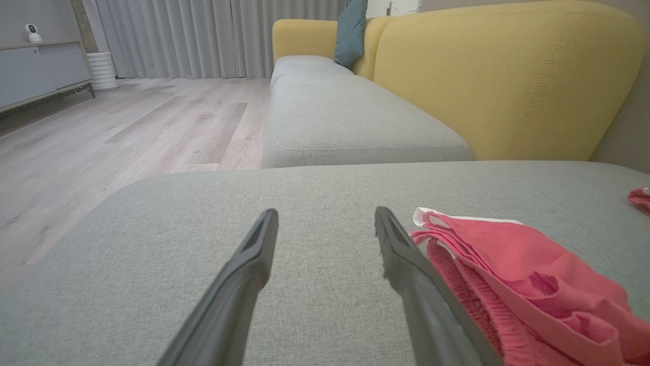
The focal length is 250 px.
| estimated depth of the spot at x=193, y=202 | 0.334 m |
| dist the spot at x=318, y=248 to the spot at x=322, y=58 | 2.301 m |
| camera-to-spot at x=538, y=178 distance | 0.408 m |
